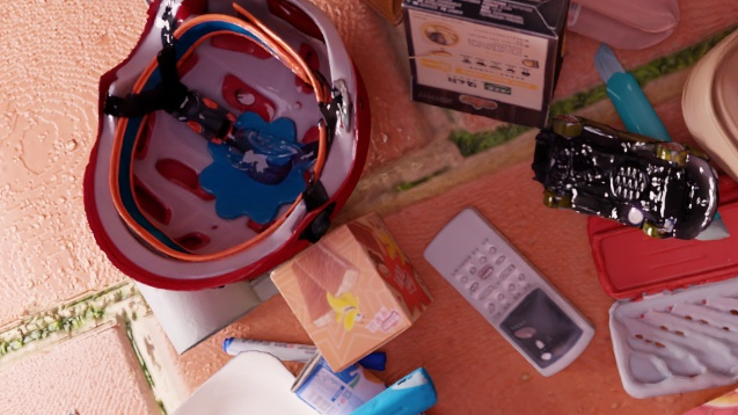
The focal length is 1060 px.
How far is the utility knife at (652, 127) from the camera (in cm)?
79.0
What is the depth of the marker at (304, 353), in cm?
91.9
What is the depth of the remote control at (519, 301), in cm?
86.0
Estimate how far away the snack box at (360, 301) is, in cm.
85.5
